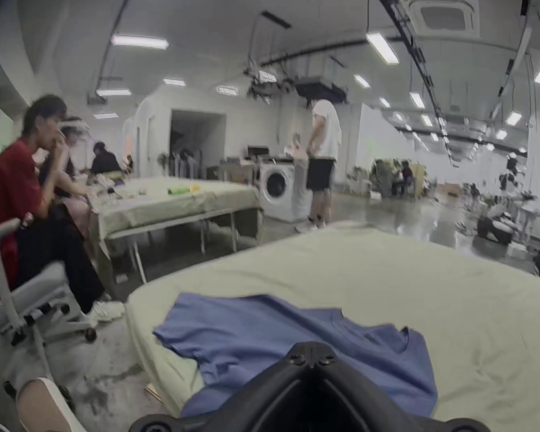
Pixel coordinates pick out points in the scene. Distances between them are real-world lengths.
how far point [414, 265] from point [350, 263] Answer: 0.243 metres
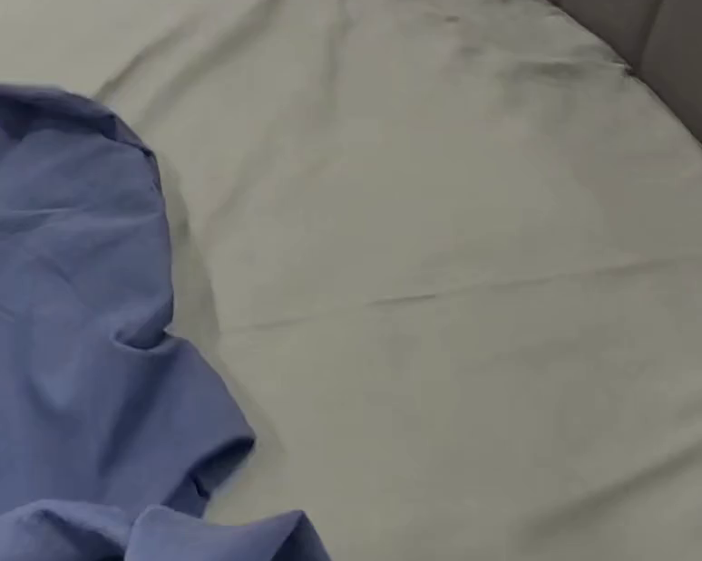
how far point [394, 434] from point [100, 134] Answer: 0.230 metres
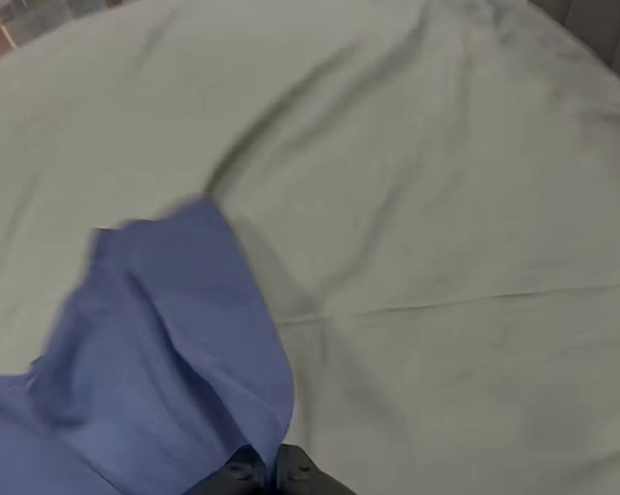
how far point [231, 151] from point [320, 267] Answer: 0.122 metres
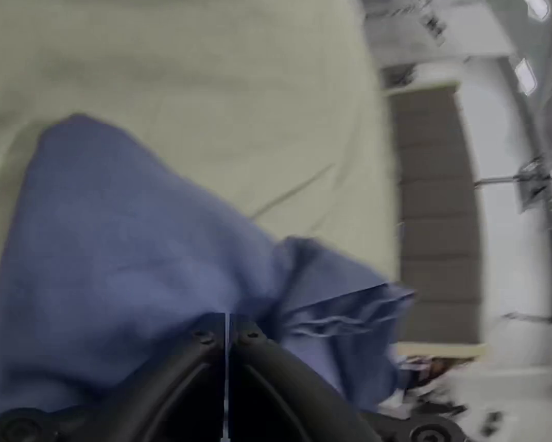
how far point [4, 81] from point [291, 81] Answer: 0.222 metres
